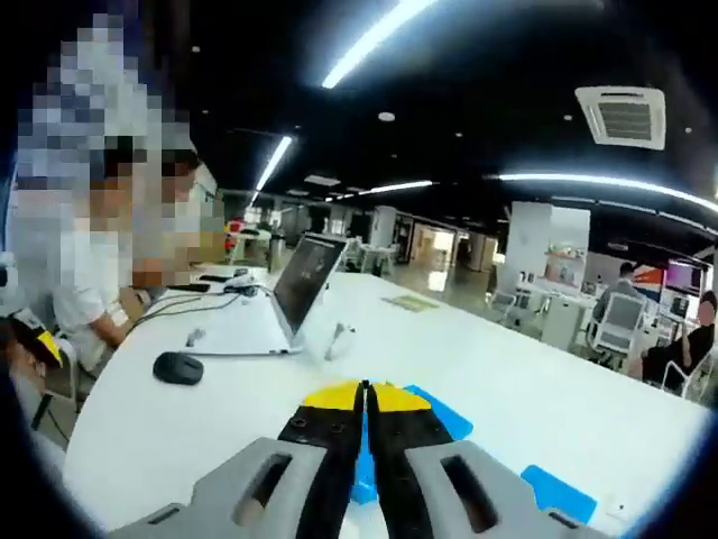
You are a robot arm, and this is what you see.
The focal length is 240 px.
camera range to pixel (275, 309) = 63.7 centimeters
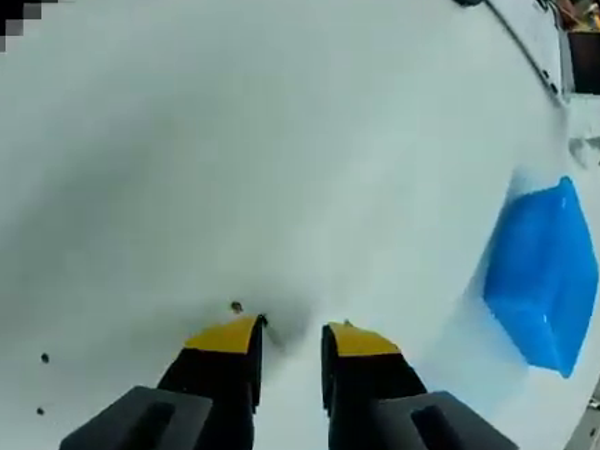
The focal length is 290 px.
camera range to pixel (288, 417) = 13.2 centimeters
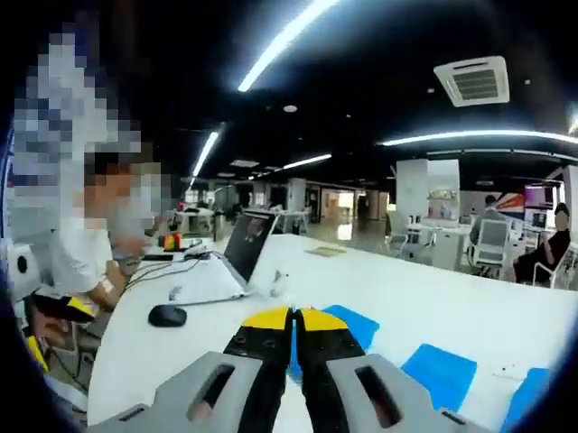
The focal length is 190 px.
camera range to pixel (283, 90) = 228.7 centimeters
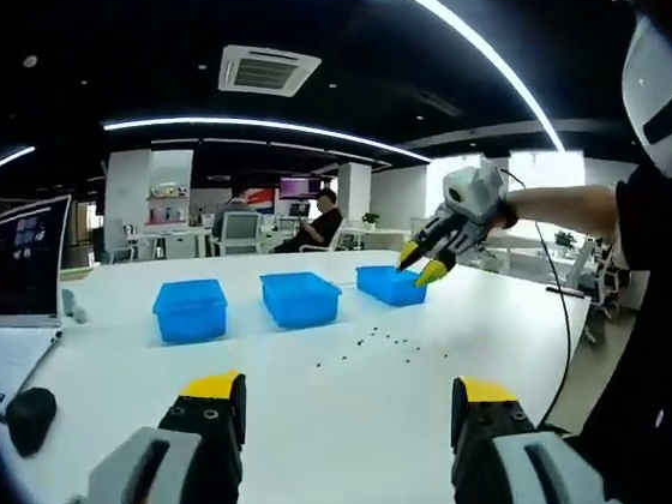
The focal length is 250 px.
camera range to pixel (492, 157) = 360.0 centimeters
